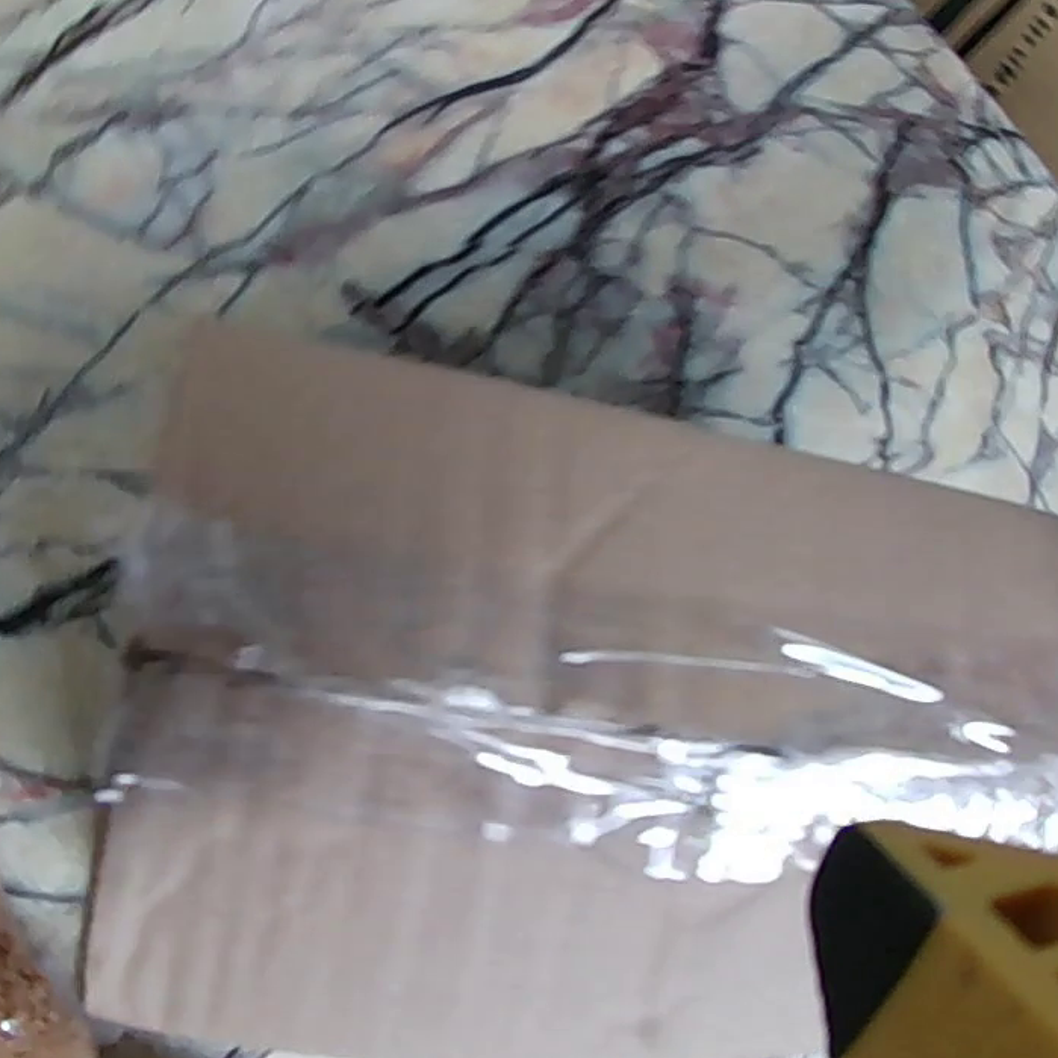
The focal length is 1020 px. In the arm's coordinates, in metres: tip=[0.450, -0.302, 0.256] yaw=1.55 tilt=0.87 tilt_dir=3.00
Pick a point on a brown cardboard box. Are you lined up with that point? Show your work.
Brown cardboard box: at (370, 878)
Spot straight below the gripper: (275, 830)
Offset right in the image ≈ 0.016 m
Offset up in the image ≈ -0.009 m
Image right, in the arm's axes = (cos(yaw), sin(yaw)) = (cos(1.55), sin(1.55)) = (0.021, 1.000)
Image up, in the arm's axes = (-sin(yaw), cos(yaw)) = (-1.000, 0.021)
Move = offset right * image right + offset up * image up = 0.016 * (0.021, 1.000) + (-0.009) * (-1.000, 0.021) = (0.009, 0.016) m
New position = tip + move = (0.450, -0.302) + (0.009, 0.016) = (0.459, -0.286) m
Distance to move = sqrt(0.009^2 + 0.016^2) = 0.018 m
Lined up (within 0.02 m)? 0.018 < 0.02, so yes
